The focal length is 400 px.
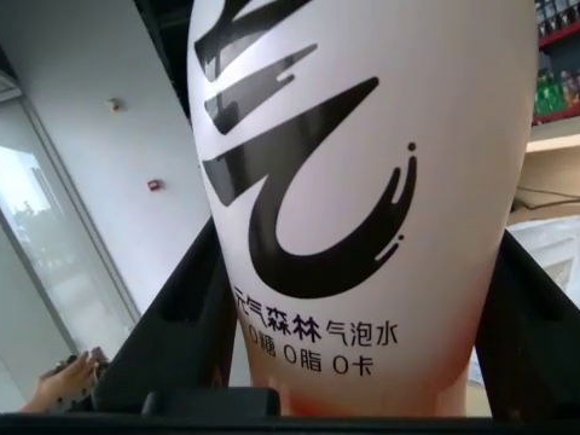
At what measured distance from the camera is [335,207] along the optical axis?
2.56 inches

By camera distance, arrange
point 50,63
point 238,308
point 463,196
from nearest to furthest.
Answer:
point 463,196 < point 238,308 < point 50,63

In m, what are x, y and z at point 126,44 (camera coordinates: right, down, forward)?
(-1.309, -1.398, 3.283)

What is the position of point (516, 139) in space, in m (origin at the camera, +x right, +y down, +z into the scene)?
(0.039, -0.013, 0.065)

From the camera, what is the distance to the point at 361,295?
7.1cm

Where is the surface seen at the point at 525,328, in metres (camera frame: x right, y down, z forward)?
(0.046, 0.021, 0.073)

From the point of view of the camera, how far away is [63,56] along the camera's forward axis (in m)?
3.235

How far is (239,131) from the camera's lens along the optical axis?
0.066 metres

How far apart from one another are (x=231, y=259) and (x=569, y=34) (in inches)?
104.86

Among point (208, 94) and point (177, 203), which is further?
point (177, 203)

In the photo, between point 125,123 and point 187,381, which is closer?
point 187,381

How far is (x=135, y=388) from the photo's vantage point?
0.067 meters

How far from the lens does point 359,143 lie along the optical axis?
60 mm

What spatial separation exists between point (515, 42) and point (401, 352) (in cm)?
5.8

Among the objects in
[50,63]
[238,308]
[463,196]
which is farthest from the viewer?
[50,63]

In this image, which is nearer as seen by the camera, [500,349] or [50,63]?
[500,349]

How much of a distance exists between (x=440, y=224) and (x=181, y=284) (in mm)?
57

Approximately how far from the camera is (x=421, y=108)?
2.25 inches

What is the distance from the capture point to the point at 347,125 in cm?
6.0

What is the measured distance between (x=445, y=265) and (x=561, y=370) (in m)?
0.026

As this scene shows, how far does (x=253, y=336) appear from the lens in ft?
0.294

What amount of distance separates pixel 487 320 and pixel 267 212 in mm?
60

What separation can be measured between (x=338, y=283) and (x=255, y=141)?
2.9 centimetres
